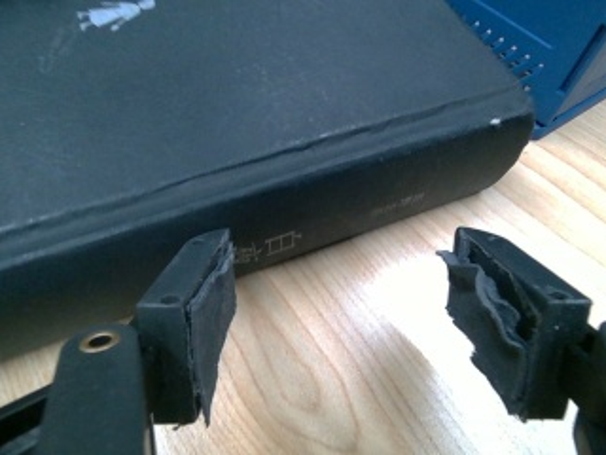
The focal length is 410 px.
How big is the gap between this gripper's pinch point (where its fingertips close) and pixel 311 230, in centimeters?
1.1

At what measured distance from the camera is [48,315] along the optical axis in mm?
100

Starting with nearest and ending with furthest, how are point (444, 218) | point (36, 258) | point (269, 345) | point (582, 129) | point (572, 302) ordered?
point (572, 302), point (36, 258), point (269, 345), point (444, 218), point (582, 129)

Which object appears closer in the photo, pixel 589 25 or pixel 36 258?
pixel 36 258

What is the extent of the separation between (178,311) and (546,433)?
101 millimetres

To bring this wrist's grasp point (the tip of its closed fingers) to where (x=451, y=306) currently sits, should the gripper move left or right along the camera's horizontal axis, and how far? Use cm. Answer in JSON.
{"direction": "right", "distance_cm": 2.3}

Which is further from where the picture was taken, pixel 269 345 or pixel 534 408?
pixel 269 345

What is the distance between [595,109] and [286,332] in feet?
0.54

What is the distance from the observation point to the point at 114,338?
6.1 centimetres

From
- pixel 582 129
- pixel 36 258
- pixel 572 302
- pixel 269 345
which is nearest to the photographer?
pixel 572 302

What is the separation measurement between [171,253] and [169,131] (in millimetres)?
35

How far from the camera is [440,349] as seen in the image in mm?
117

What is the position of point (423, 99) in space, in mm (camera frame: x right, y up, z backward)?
(34, 36, -116)

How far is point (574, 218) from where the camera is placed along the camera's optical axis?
0.14 metres

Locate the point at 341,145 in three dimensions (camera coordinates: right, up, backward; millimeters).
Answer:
(10, 21, -106)

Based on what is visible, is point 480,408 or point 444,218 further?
point 444,218

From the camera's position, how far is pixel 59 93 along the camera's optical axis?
109 millimetres

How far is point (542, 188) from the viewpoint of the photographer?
15.0 centimetres

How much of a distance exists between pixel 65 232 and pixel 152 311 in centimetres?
4.3

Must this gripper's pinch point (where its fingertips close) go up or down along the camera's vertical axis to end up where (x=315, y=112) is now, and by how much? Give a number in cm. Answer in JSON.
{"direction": "up", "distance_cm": 3.7}

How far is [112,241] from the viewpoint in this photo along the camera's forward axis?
9.3 cm

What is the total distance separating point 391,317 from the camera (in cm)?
12.2

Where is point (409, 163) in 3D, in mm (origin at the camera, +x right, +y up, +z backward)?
(29, 17, -112)

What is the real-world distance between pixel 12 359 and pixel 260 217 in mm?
79

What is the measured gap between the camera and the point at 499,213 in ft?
0.47

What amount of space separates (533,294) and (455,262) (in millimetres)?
23

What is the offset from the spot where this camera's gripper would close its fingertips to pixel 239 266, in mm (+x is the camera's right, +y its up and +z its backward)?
(-28, -5, -5)
